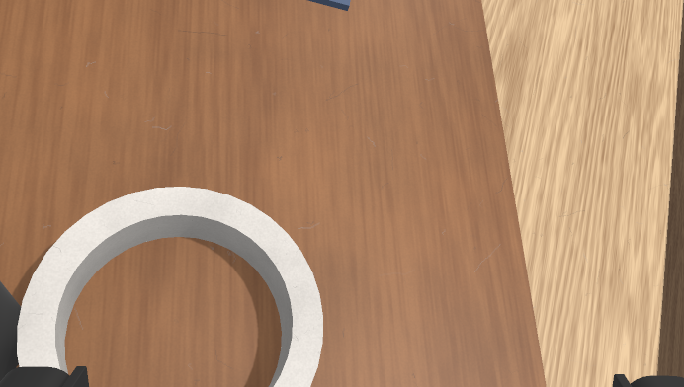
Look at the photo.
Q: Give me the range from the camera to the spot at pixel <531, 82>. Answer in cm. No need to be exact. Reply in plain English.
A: The distance between the lens and the spot at pixel <531, 82> is 34 centimeters.
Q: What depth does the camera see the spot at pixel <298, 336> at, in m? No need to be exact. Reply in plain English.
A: The range from the camera to the spot at pixel <298, 336> is 0.23 meters.
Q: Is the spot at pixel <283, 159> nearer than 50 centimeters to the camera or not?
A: Yes
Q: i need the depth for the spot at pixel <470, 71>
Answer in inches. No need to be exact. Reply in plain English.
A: The camera is separated from the spot at pixel <470, 71> by 13 inches.
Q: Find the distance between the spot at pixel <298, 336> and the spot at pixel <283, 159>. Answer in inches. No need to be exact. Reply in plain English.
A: The distance of the spot at pixel <298, 336> from the spot at pixel <283, 159> is about 3 inches.
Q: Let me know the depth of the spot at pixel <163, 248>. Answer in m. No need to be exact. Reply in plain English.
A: Seen from the camera, the spot at pixel <163, 248> lies at a depth of 0.26 meters.
